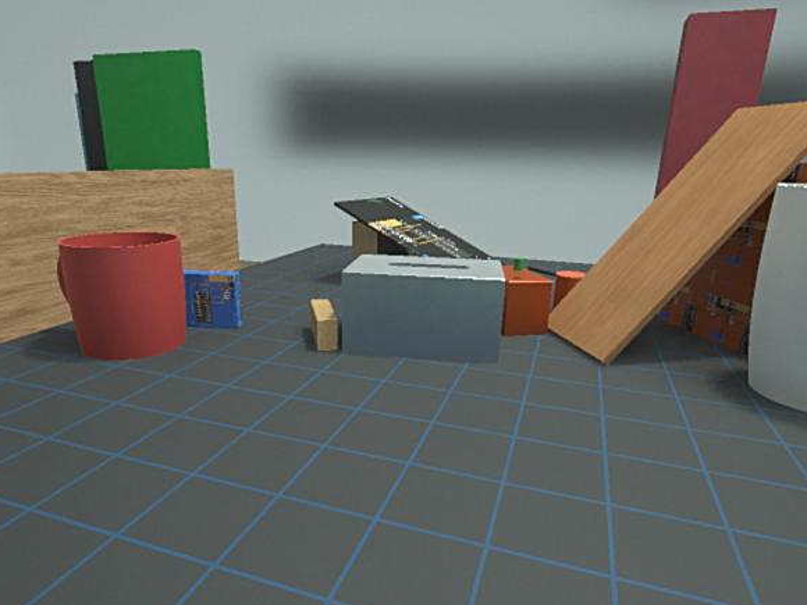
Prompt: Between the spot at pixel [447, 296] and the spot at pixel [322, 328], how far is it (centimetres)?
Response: ~10.3 centimeters

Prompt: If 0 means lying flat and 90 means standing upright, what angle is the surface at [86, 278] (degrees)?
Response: ~89°

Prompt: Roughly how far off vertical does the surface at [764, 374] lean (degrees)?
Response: ~11°

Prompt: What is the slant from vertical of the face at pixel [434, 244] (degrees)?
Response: ~66°

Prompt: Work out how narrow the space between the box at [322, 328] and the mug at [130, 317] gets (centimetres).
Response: ~10.5 centimeters

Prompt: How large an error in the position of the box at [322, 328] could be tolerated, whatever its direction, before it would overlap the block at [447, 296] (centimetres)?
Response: ~0.5 centimeters

